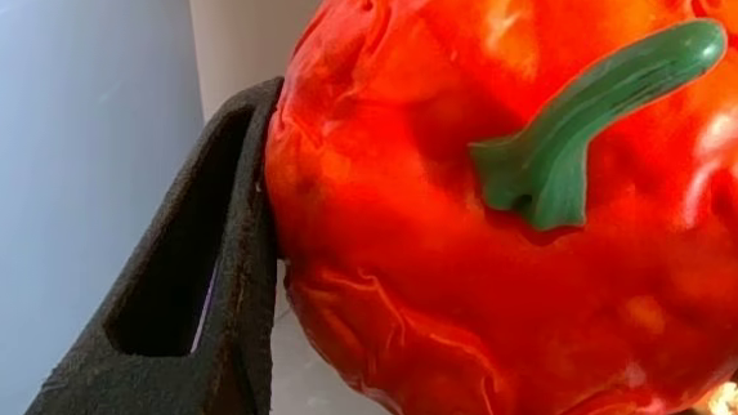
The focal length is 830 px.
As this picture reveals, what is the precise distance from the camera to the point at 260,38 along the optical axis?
1.051 metres

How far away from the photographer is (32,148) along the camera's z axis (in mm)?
886

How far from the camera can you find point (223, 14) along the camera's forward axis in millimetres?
975

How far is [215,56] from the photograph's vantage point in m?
1.002

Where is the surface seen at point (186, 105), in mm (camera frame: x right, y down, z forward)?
(-214, -125, 1013)

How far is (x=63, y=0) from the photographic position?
2.637ft

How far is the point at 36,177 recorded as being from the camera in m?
0.911

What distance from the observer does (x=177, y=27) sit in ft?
3.039

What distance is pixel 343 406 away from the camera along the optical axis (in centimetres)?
123.8

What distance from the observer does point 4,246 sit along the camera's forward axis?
93.8 cm
